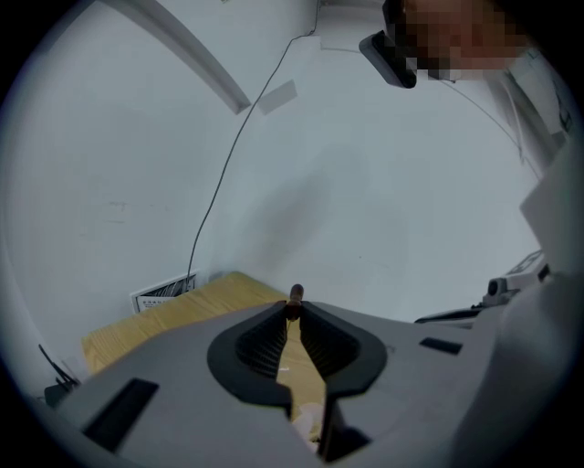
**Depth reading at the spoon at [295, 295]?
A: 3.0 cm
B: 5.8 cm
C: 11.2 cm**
C: 11.2 cm

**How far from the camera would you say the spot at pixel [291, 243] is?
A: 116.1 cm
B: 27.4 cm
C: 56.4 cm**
C: 56.4 cm

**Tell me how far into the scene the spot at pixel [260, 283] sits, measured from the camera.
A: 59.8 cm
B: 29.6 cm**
A: 59.8 cm

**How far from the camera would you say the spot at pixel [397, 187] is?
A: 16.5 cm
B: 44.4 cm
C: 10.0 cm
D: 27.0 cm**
B: 44.4 cm

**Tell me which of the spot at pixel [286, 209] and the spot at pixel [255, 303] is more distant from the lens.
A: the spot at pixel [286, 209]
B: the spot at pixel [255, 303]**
A: the spot at pixel [286, 209]

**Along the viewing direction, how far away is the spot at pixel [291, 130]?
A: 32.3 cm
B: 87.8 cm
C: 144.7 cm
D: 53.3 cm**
D: 53.3 cm

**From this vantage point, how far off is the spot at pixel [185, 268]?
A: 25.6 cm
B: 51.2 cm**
B: 51.2 cm

